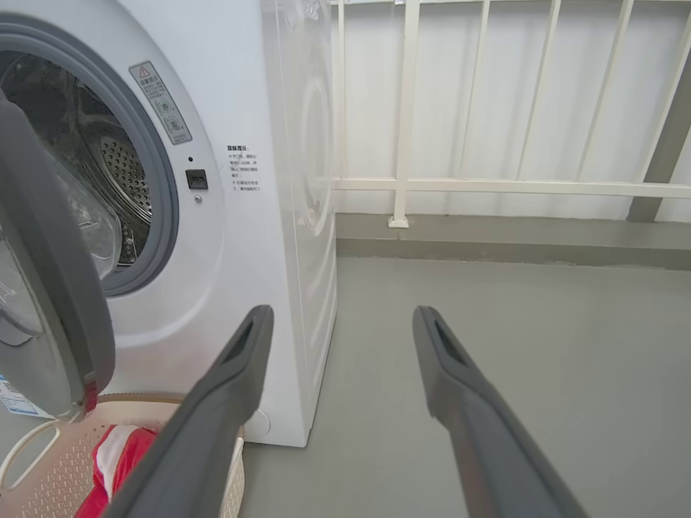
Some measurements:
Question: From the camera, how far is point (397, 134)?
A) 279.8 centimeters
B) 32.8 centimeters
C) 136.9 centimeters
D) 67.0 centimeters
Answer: C) 136.9 centimeters

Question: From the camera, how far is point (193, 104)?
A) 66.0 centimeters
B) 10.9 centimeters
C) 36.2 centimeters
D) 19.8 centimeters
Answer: C) 36.2 centimeters

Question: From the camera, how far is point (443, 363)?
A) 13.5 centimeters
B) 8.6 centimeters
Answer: B) 8.6 centimeters

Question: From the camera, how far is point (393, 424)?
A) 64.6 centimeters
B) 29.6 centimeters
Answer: A) 64.6 centimeters

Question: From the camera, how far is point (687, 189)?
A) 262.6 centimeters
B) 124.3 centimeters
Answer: B) 124.3 centimeters

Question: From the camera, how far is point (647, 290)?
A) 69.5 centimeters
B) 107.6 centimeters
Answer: B) 107.6 centimeters

